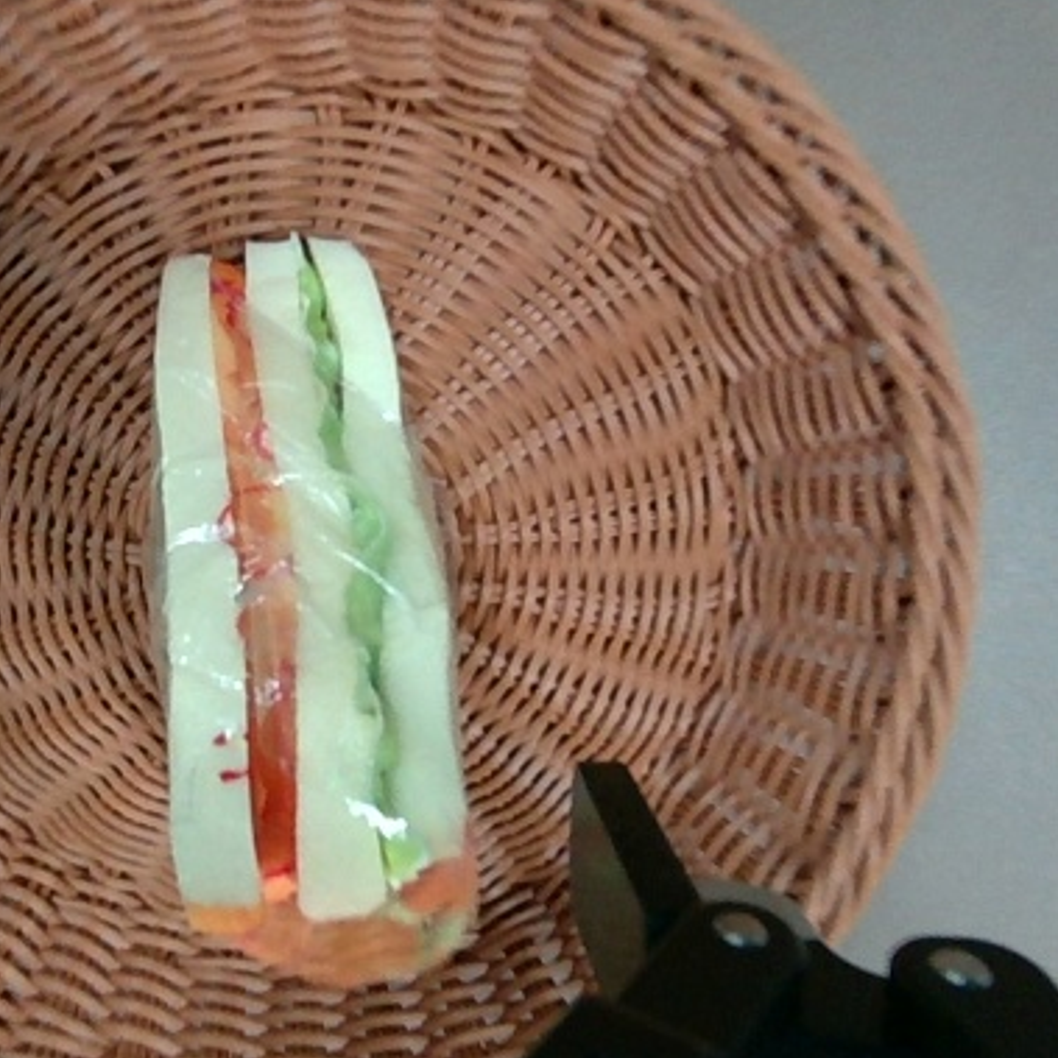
A gripper closing on the sandwich needs an opening of about fifty-three millimetres.
The longest visible dimension of the sandwich is one hundred forty-seven millimetres.
Measured in 3D, the distance from the sandwich at (297, 607) to the round reddish-brown wicker basket at (743, 439) is one hundred twenty-five millimetres.
